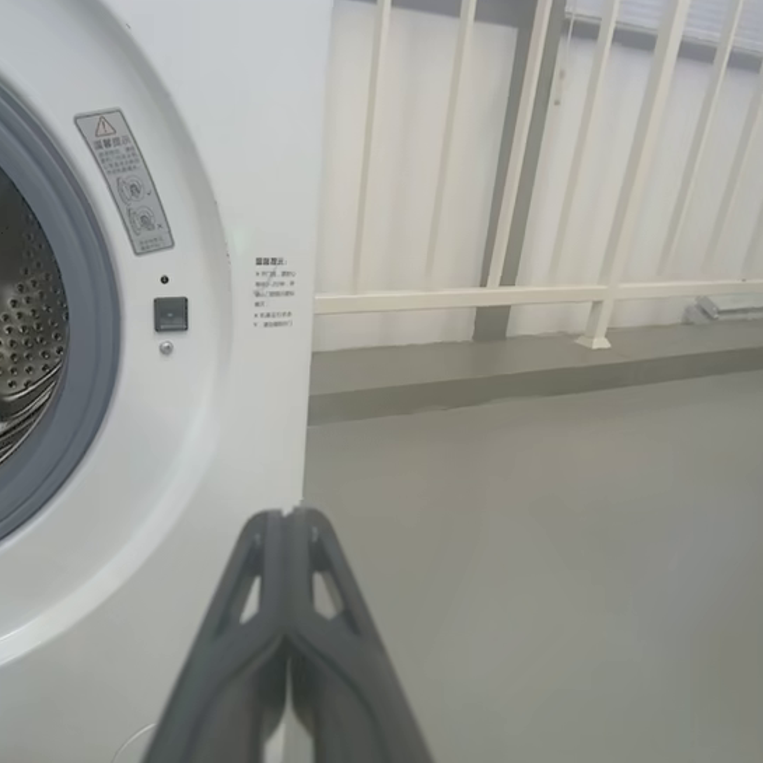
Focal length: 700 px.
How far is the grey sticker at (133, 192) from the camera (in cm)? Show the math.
True span ≈ 8.2 cm
Endpoints: (96, 112), (160, 251)
Apparent span = √((160 − 96)² + (251 − 112)²) = 153 px
Distance = focal length × true span / apparent span = 700 × 8.2 / 153 = 37.5 cm
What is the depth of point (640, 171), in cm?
149.2
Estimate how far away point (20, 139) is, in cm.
35.9
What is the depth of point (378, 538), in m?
1.04
